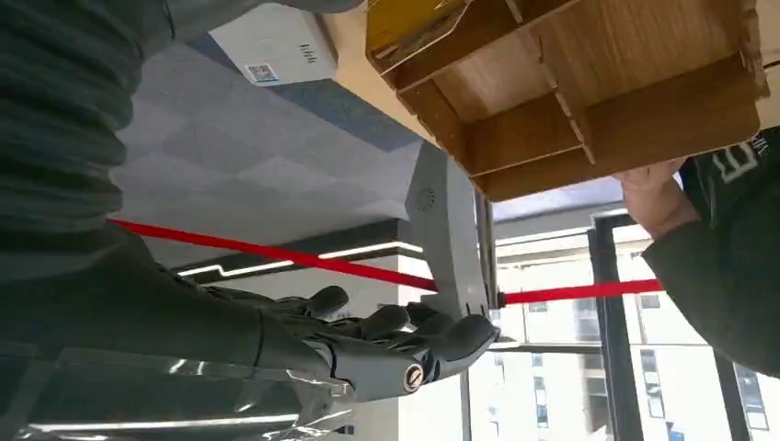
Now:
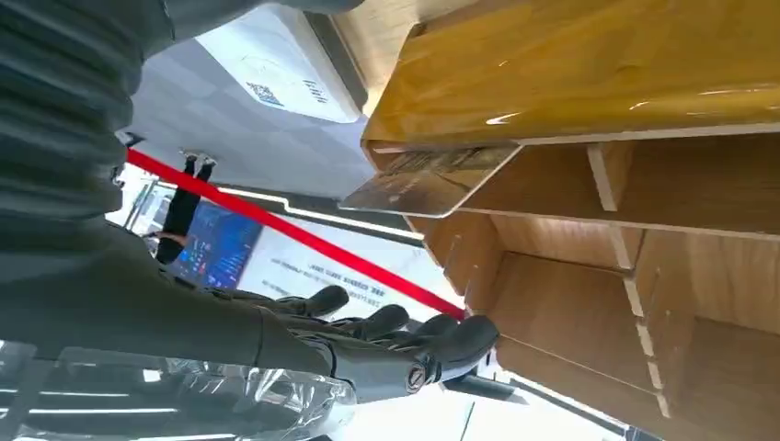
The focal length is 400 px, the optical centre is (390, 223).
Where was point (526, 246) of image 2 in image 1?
[478, 113]
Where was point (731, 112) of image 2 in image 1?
out of view
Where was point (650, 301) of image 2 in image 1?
[557, 80]
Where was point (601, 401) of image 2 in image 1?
[558, 180]
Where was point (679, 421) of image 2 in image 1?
[600, 162]
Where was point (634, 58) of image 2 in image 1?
out of view
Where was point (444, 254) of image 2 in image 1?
[432, 128]
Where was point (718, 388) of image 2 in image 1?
[612, 134]
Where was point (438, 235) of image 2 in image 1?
[424, 115]
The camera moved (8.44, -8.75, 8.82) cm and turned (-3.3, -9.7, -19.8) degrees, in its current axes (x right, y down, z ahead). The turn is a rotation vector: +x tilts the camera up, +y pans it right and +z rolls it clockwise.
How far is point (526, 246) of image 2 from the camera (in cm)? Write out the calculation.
Same point in image 1: (478, 113)
Lens distortion: small
Corrected for the turn = (478, 113) rotated by (3.3, 9.7, 19.8) degrees = (593, 132)
Shift in y = 132 - 246 = -114 px
Pixels from centre = 132 - 223 = -91 px
Depth = (focal length * move down - pixels from centre * move ahead) / shift = (400 * (-8.75) - (-91) * 8.82) / (-114) = (-3500 - (-802.62)) / (-114) = -2697.38 / (-114) = 23.7 cm
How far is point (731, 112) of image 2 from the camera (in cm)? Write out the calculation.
Same point in image 1: out of view, so can't triangulate
Estimated depth ~ 8.1 cm
